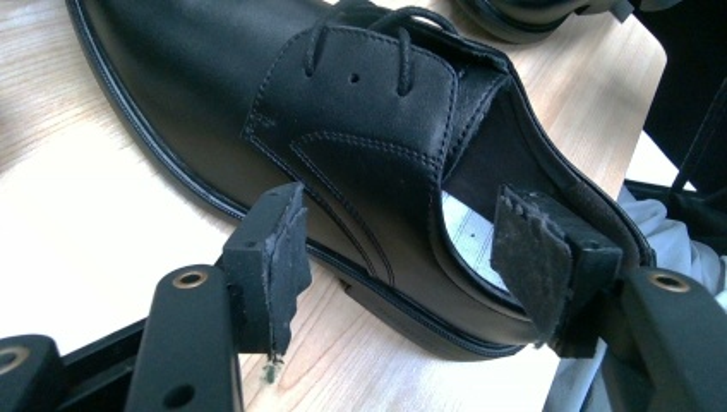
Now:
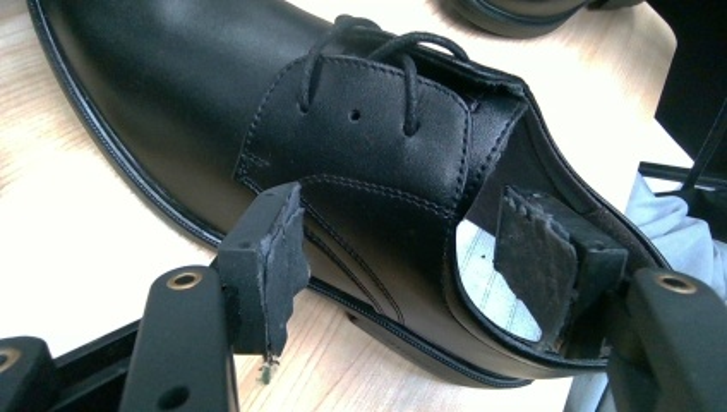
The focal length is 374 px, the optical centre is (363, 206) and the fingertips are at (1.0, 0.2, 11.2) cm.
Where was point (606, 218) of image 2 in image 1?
[585, 192]
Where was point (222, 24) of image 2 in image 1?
[237, 2]
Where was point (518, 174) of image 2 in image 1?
[506, 156]
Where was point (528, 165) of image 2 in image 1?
[515, 145]
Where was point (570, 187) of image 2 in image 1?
[551, 163]
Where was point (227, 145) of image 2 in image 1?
[237, 106]
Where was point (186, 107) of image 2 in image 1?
[201, 73]
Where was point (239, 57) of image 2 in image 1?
[252, 29]
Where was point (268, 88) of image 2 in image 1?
[277, 55]
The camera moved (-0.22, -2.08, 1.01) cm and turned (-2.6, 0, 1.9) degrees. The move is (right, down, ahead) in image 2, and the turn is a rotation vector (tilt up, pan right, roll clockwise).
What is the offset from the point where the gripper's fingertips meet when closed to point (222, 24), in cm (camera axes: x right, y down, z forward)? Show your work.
Match in image 1: (237, 2)
Lens distortion: small
Corrected for the turn = (237, 2) rotated by (2.6, 0, -1.9) degrees = (227, -16)
Parallax in y = -16 - 24 = -40 px
Pixels from centre = -16 - 206 = -222 px
Depth = (focal length * move down - pixels from centre * move ahead) / parallax = (374 * (-2.08) - (-222) * 1.01) / (-40) = (-777.92 - (-224.22)) / (-40) = -553.7 / (-40) = 13.8 cm
Right of the camera = (x - centre x) * depth / focal length = (222 - 363) * 13.8 / 374 = -5.2 cm
Down from the camera = (y - centre y) * depth / focal length = (24 - 206) * 13.8 / 374 = -6.7 cm
Offset = (right, down, depth) - fingertips = (-5.2, -6.7, 13.8) - (1.0, 0.2, 11.2) = (-6.2, -6.9, 2.6) cm
Between the fingers? no
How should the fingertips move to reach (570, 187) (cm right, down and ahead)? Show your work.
Match in image 1: (551, 163)
Lens distortion: small
Corrected for the turn = (551, 163) rotated by (2.6, 0, -1.9) degrees = (550, 139)
Parallax in y = 139 - 187 = -48 px
Pixels from centre = 139 - 206 = -67 px
Depth = (focal length * move down - pixels from centre * move ahead) / parallax = (374 * (-2.08) - (-67) * 1.01) / (-48) = (-777.92 - (-67.67)) / (-48) = -710.25 / (-48) = 14.8 cm
Right of the camera = (x - centre x) * depth / focal length = (570 - 363) * 14.8 / 374 = 8.2 cm
Down from the camera = (y - centre y) * depth / focal length = (187 - 206) * 14.8 / 374 = -0.8 cm
Offset = (right, down, depth) - fingertips = (8.2, -0.8, 14.8) - (1.0, 0.2, 11.2) = (7.2, -1.0, 3.6) cm
Between the fingers? no
